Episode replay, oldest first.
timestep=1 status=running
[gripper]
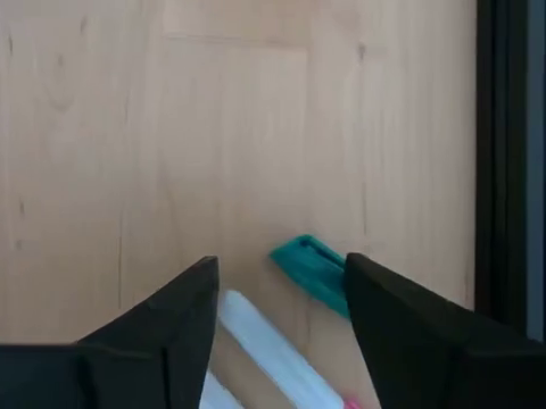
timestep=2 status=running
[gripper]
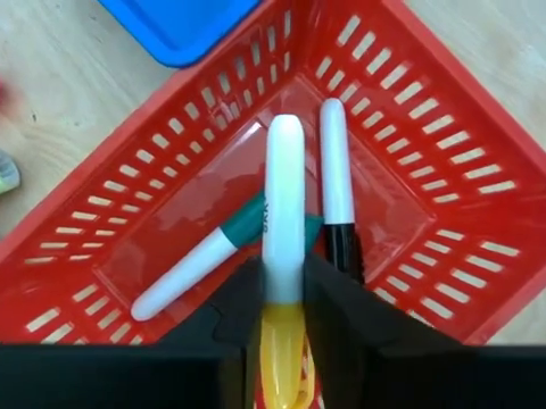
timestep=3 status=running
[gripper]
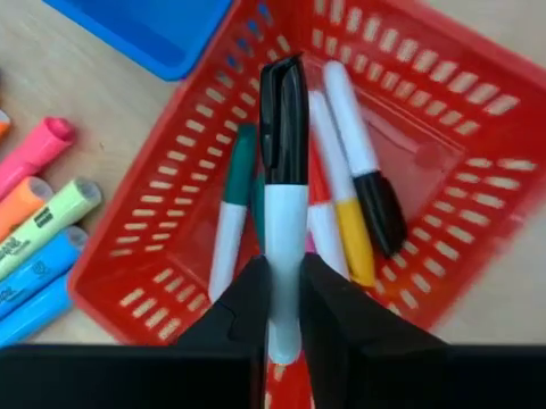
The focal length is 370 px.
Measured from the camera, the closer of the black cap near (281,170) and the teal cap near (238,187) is the black cap.
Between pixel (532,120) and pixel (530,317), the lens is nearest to pixel (532,120).
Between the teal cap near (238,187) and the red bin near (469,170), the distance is 9.4 cm.
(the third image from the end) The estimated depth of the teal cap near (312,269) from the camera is 10.9 cm.
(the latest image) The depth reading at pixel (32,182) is 19.1 cm.
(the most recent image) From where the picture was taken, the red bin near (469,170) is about 15.1 cm away.
